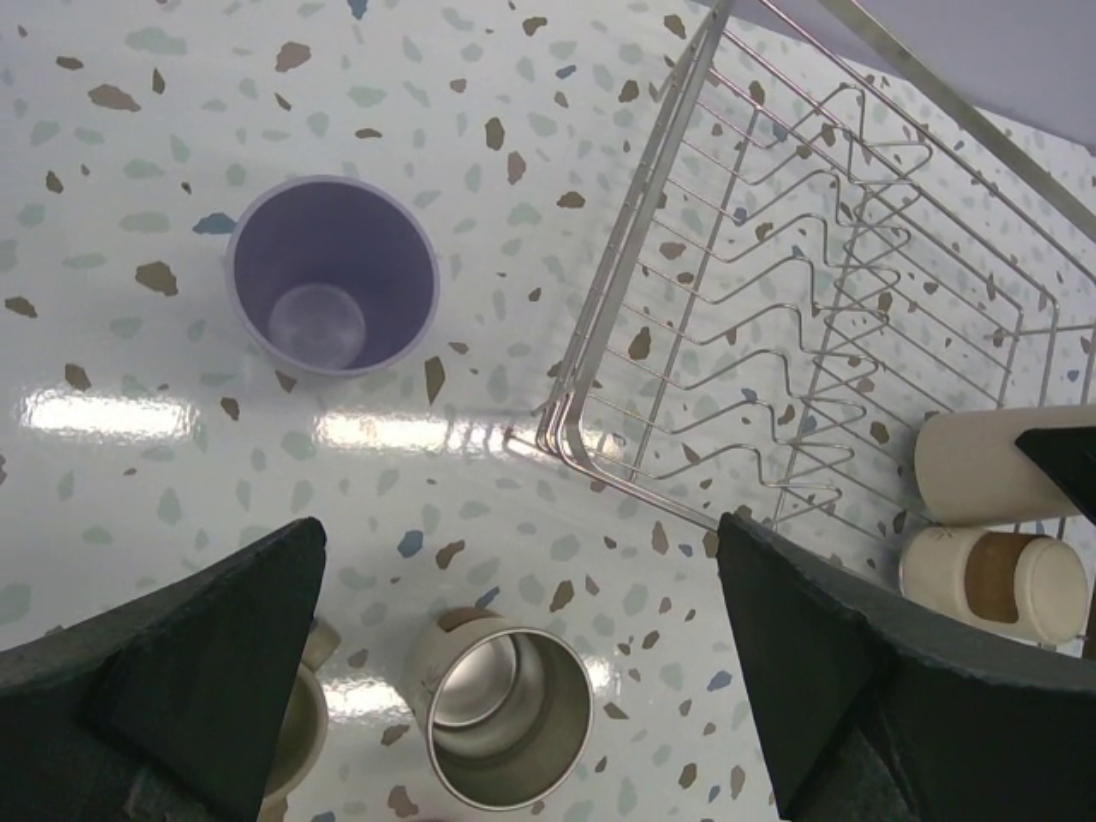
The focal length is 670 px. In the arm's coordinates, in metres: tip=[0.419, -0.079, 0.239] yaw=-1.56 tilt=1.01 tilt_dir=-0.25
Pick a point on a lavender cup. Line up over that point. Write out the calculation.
Lavender cup: pixel (333, 269)
Going straight down, the gripper lands at: (374, 507)
Gap right in the image ≈ -0.029 m
Gap up in the image ≈ 0.119 m
Image right, in the arm's axes = (cos(yaw), sin(yaw)) = (cos(-1.56), sin(-1.56)) = (0.011, -1.000)
Image up, in the arm's axes = (-sin(yaw), cos(yaw)) = (1.000, 0.011)
Move = gap right × image right + gap up × image up = -0.029 × (0.011, -1.000) + 0.119 × (1.000, 0.011) = (0.119, 0.030) m
Goal = tip + move = (0.419, -0.079) + (0.119, 0.030) = (0.538, -0.049) m
Distance to move = √(0.119² + 0.030²) = 0.123 m
Lined up to begin with (within 0.02 m)? 0.123 ≥ 0.02, so no
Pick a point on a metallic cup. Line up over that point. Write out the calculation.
Metallic cup: pixel (497, 692)
Going straight down, the gripper lands at: (374, 507)
Gap right in the image ≈ 0.071 m
Gap up in the image ≈ -0.102 m
Image right, in the arm's axes = (cos(yaw), sin(yaw)) = (cos(-1.56), sin(-1.56)) = (0.011, -1.000)
Image up, in the arm's axes = (-sin(yaw), cos(yaw)) = (1.000, 0.011)
Move = gap right × image right + gap up × image up = 0.071 × (0.011, -1.000) + (-0.102) × (1.000, 0.011) = (-0.101, -0.072) m
Goal = tip + move = (0.419, -0.079) + (-0.101, -0.072) = (0.318, -0.151) m
Distance to move = √((-0.101)² + (-0.072)²) = 0.124 m
Lined up to begin with (within 0.02 m)? 0.124 ≥ 0.02, so no
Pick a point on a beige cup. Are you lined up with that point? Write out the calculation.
Beige cup: pixel (302, 735)
Going straight down, the gripper lands at: (374, 507)
Gap right in the image ≈ -0.033 m
Gap up in the image ≈ -0.101 m
Image right, in the arm's axes = (cos(yaw), sin(yaw)) = (cos(-1.56), sin(-1.56)) = (0.011, -1.000)
Image up, in the arm's axes = (-sin(yaw), cos(yaw)) = (1.000, 0.011)
Move = gap right × image right + gap up × image up = -0.033 × (0.011, -1.000) + (-0.101) × (1.000, 0.011) = (-0.101, 0.032) m
Goal = tip + move = (0.419, -0.079) + (-0.101, 0.032) = (0.318, -0.047) m
Distance to move = √((-0.101)² + 0.032²) = 0.106 m
Lined up (within 0.02 m)? 0.106 ≥ 0.02, so no
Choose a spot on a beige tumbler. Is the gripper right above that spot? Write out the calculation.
Beige tumbler: pixel (976, 480)
Going straight down, the gripper lands at: (374, 507)
Gap right in the image ≈ 0.391 m
Gap up in the image ≈ 0.019 m
Image right, in the arm's axes = (cos(yaw), sin(yaw)) = (cos(-1.56), sin(-1.56)) = (0.011, -1.000)
Image up, in the arm's axes = (-sin(yaw), cos(yaw)) = (1.000, 0.011)
Move = gap right × image right + gap up × image up = 0.391 × (0.011, -1.000) + 0.019 × (1.000, 0.011) = (0.023, -0.391) m
Goal = tip + move = (0.419, -0.079) + (0.023, -0.391) = (0.442, -0.470) m
Distance to move = √(0.023² + (-0.391)²) = 0.392 m
Lined up (within 0.02 m)? 0.392 ≥ 0.02, so no
